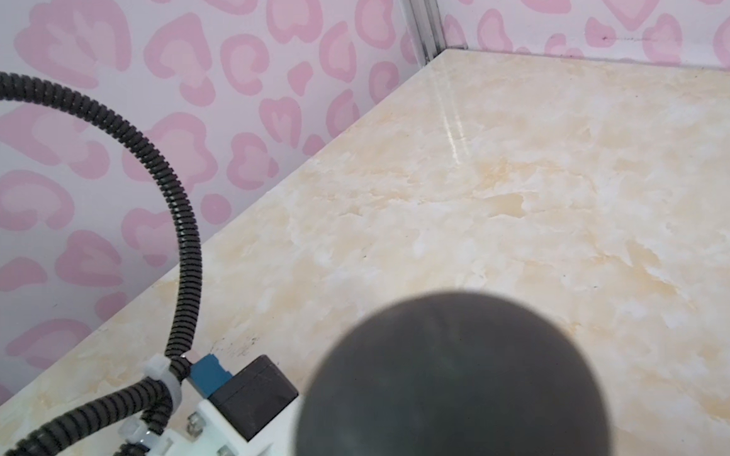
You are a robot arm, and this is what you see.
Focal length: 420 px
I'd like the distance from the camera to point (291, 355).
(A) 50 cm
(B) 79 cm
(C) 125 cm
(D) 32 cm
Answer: D
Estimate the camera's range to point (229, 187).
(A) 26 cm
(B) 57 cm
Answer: B
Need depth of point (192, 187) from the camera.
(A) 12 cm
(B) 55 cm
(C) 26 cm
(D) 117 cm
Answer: B
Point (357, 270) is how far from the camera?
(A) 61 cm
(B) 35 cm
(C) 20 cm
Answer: B
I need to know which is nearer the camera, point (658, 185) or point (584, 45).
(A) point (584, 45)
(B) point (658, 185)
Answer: B
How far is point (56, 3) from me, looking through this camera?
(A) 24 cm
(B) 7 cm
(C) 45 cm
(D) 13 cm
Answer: C
